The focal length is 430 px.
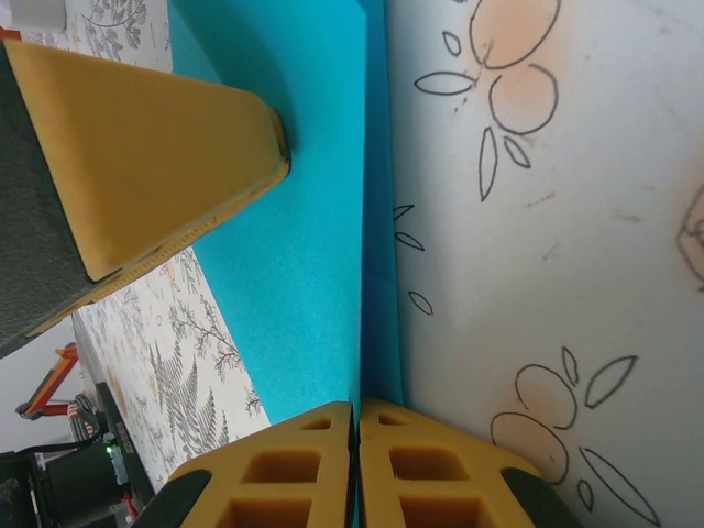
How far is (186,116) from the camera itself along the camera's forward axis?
0.235 feet

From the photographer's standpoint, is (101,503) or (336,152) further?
(101,503)

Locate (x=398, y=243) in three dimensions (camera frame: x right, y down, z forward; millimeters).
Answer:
(8, -4, 80)

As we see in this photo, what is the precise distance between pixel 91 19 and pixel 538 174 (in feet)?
0.809

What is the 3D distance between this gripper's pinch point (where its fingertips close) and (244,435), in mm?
89

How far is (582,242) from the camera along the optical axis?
0.054 m

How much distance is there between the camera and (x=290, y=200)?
0.324 feet

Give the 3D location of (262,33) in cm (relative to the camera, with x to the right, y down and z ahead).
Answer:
(-1.9, -4.8, 9.0)

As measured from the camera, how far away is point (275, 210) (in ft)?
0.344

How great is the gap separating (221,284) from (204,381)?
2.79 inches

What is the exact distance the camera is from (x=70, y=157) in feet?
0.202

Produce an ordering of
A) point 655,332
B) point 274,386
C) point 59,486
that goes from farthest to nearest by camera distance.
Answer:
point 59,486 → point 274,386 → point 655,332

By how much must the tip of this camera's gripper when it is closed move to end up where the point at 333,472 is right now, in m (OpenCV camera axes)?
(-0.003, -0.003, -0.030)

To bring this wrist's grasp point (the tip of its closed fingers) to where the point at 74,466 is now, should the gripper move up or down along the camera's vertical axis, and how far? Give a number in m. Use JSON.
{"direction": "down", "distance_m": 0.155}

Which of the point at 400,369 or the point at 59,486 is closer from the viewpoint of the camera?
the point at 400,369

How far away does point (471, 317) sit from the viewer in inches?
2.78

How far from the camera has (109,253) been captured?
6.5cm

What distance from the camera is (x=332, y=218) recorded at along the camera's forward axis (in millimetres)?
89

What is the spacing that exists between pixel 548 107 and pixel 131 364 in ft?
1.149

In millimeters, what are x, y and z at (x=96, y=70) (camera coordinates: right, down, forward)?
(-37, -28, 62)

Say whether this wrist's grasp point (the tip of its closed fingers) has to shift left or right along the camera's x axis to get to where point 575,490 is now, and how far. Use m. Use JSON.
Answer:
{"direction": "right", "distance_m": 0.032}

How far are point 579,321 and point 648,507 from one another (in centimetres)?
2.5

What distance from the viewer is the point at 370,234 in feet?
0.267

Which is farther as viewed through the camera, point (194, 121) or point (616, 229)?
point (194, 121)

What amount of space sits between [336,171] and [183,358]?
16.3 cm

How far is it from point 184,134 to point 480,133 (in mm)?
47

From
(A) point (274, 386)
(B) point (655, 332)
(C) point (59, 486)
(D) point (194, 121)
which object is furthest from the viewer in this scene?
(C) point (59, 486)
